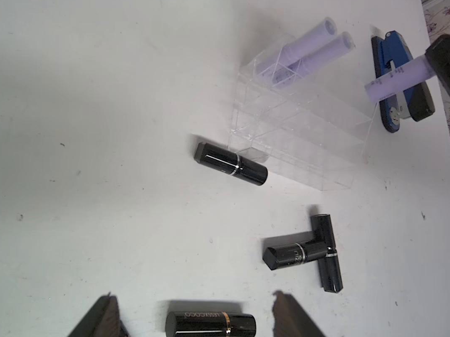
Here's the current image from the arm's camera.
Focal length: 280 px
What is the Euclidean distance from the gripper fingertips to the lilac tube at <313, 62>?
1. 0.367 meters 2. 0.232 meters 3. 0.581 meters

2

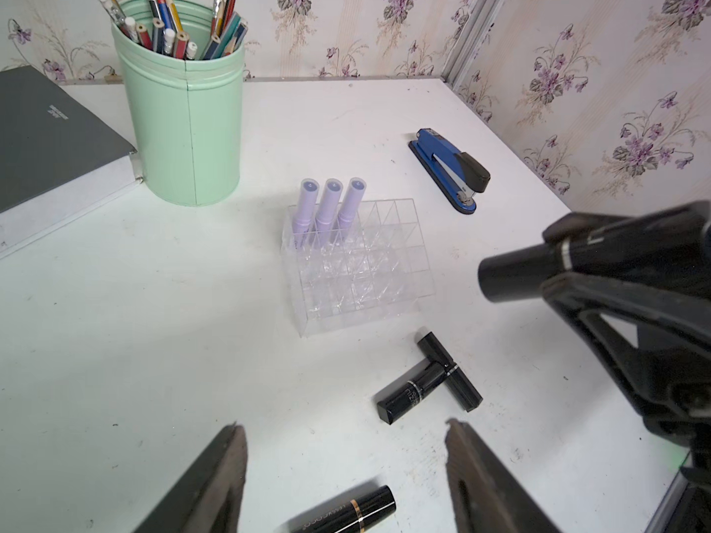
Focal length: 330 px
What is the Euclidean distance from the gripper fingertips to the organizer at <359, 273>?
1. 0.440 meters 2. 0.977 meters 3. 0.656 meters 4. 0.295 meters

4

